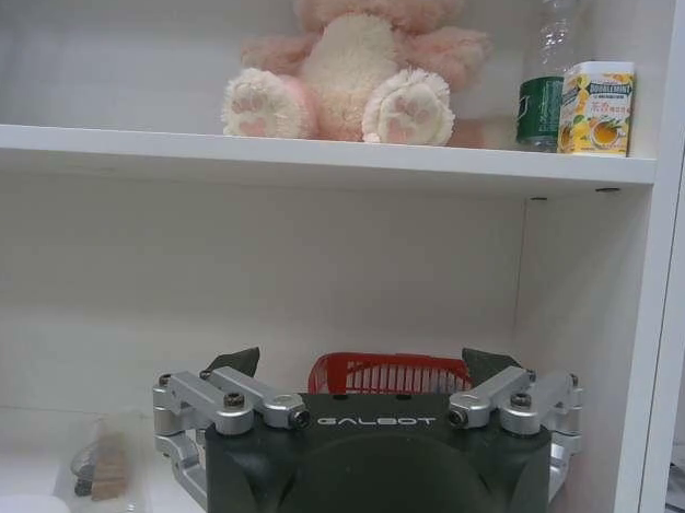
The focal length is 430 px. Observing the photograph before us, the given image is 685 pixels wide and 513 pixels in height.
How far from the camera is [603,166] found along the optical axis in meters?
0.31

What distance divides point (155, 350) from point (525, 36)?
2.061ft

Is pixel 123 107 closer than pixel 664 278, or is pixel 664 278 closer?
pixel 664 278

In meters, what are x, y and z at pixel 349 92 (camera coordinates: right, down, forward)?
(0.007, -0.154, 0.401)

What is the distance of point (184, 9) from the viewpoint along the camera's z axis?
53.9 cm

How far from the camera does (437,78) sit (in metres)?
0.33

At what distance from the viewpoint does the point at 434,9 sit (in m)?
0.44

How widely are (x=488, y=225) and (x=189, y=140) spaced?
386 millimetres

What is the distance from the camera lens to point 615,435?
0.34 meters

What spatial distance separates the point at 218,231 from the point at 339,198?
0.542ft

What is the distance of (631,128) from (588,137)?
0.04 metres

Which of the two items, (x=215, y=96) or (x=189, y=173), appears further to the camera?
(x=215, y=96)

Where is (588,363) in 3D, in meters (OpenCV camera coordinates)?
(0.221, 0.097, 0.382)

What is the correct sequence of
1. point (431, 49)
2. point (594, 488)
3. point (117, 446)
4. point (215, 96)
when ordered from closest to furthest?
point (594, 488) → point (431, 49) → point (117, 446) → point (215, 96)

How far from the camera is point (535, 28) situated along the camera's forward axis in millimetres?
417

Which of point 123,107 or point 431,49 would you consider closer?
point 431,49

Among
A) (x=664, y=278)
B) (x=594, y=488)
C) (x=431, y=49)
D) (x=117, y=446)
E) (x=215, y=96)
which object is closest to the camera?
(x=664, y=278)

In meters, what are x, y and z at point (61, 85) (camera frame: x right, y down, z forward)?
(-0.367, -0.224, 0.554)

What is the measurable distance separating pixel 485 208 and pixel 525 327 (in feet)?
0.52

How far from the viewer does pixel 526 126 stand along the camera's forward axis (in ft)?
1.35

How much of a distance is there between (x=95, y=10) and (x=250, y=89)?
0.36 m

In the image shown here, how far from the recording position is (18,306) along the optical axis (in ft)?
1.90

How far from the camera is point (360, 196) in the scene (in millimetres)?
552
